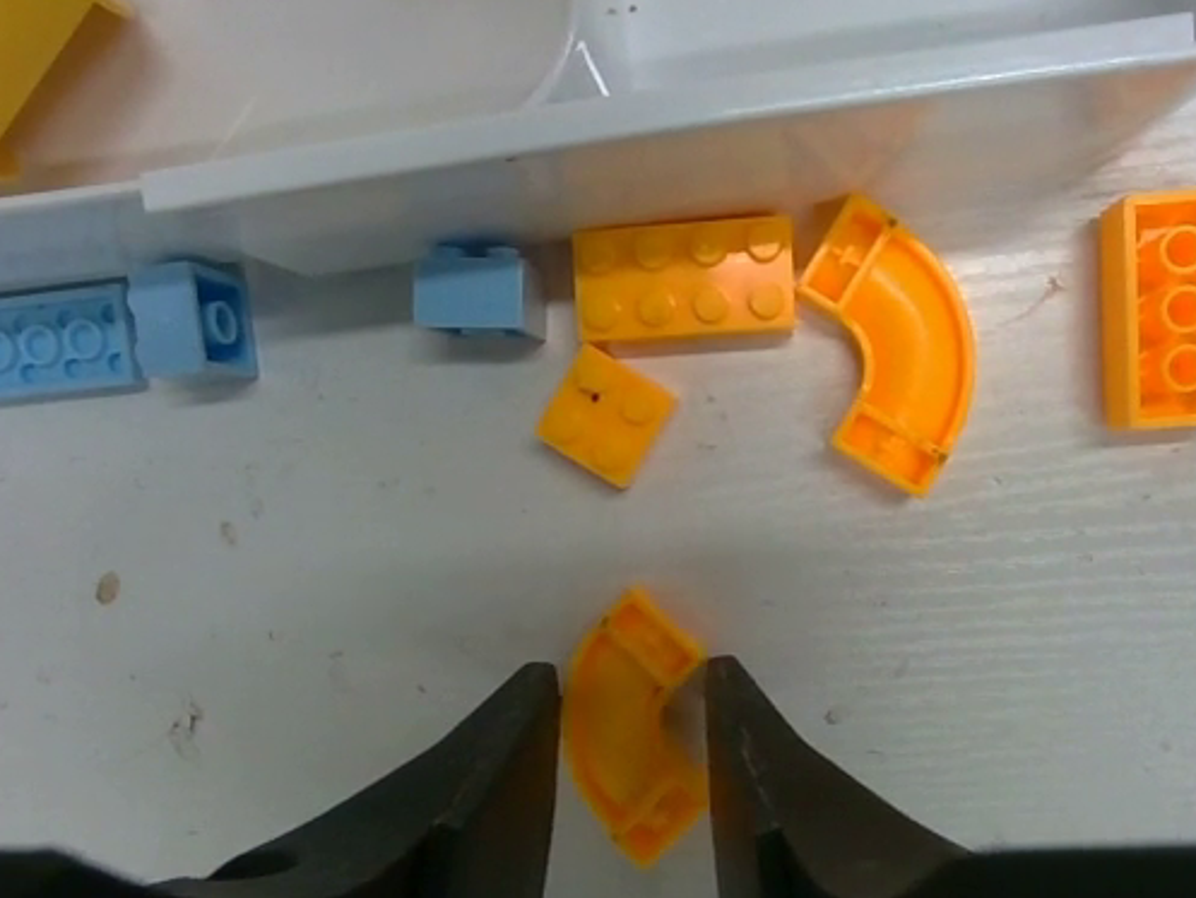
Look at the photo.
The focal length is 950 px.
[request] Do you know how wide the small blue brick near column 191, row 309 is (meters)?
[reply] 0.017 m
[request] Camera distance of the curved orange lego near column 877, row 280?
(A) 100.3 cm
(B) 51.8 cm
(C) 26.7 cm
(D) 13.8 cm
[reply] (D) 13.8 cm
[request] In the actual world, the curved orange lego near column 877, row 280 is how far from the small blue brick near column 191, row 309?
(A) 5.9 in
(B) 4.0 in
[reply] (B) 4.0 in
